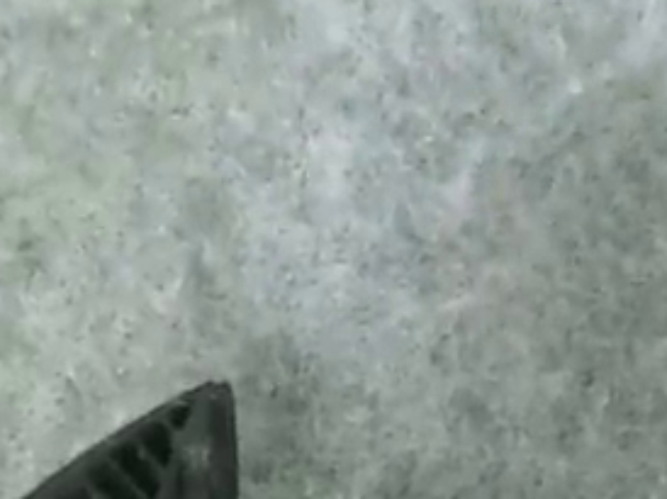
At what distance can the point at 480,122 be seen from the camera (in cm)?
16.1

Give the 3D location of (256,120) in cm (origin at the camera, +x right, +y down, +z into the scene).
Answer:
(-1.1, -1.8, 15.3)

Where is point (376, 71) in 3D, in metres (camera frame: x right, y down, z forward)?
(0.006, -0.025, 0.158)

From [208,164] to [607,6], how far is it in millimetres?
65

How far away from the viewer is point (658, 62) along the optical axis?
0.169 meters

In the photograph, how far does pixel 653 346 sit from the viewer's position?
16.6 centimetres

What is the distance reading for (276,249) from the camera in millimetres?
153

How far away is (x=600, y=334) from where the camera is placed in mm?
164

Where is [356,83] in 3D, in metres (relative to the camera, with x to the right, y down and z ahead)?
(0.003, -0.024, 0.157)

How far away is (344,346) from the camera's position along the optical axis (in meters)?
0.154

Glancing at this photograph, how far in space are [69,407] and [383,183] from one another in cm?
5.3

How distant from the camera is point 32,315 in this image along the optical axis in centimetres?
14.4

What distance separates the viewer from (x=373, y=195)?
15.7 centimetres

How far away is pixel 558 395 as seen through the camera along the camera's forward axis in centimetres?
16.2

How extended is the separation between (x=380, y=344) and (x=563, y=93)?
0.153 ft

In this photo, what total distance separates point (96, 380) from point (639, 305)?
80mm

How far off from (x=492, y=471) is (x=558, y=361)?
1.9cm

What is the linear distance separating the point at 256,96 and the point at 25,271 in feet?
0.130
